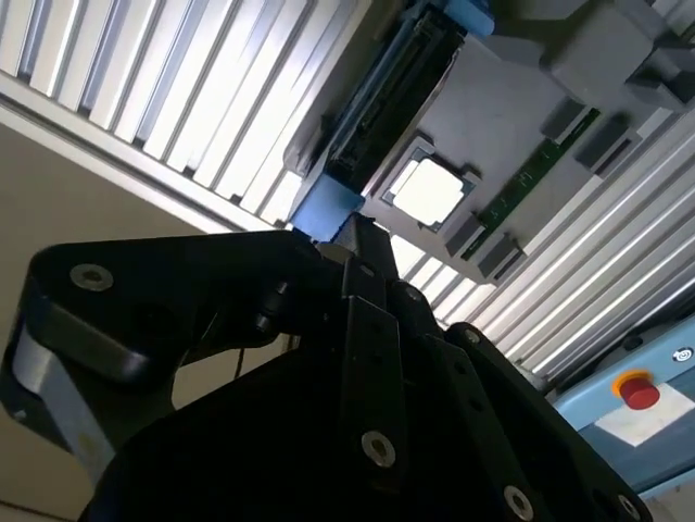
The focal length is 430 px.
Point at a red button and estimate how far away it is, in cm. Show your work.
Pixel: (641, 394)
Edges: (626, 401), (653, 385)
Size in the image = √((653 − 626)² + (401 − 385)²) = 31 px
Physical size ≈ 2.7 cm
Depth = focal length × physical size ÷ size in the image = 430 × 2.7 ÷ 31 = 37.5 cm
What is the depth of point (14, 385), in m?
0.073
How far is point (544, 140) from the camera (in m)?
0.311
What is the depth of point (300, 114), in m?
0.307
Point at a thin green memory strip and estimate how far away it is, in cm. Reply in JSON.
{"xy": [548, 152], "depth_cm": 30.0}
